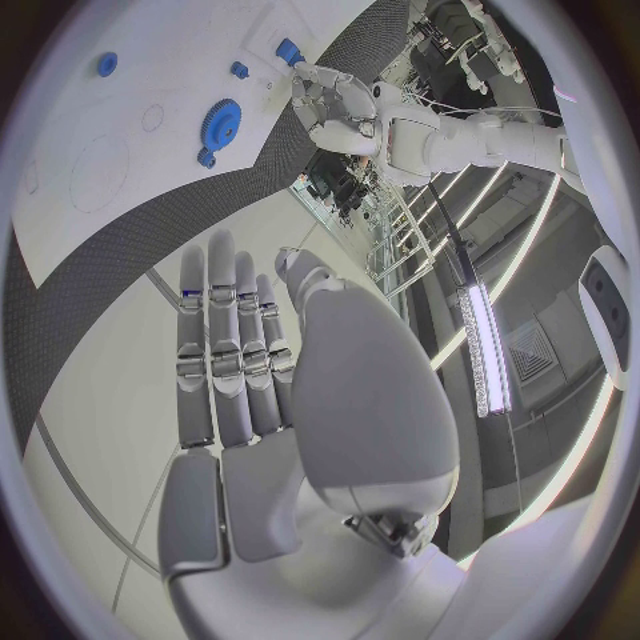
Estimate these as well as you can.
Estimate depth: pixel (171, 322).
about 0.81 metres
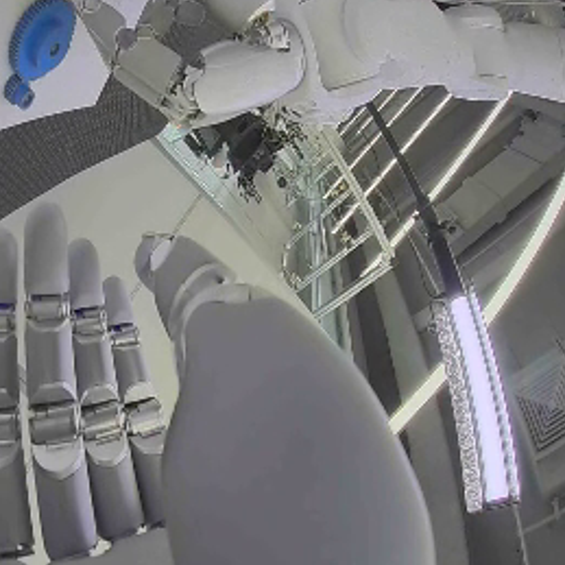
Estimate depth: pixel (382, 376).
about 2.19 metres
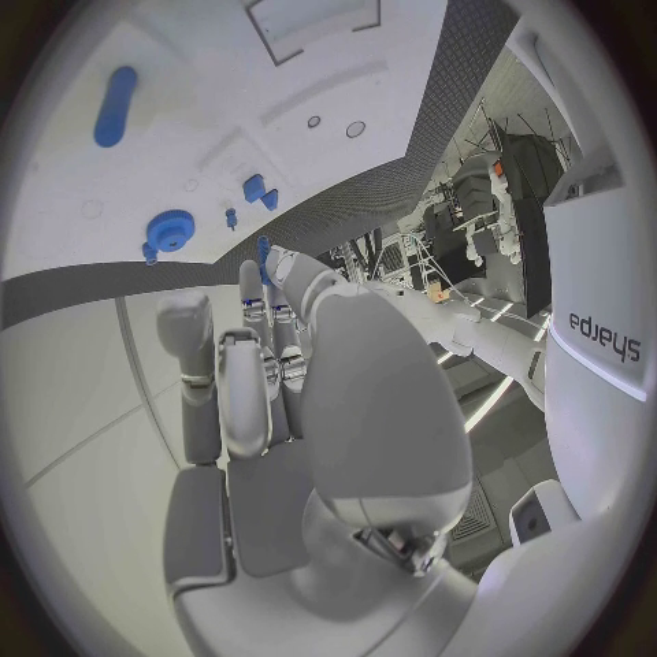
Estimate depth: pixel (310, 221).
about 0.36 metres
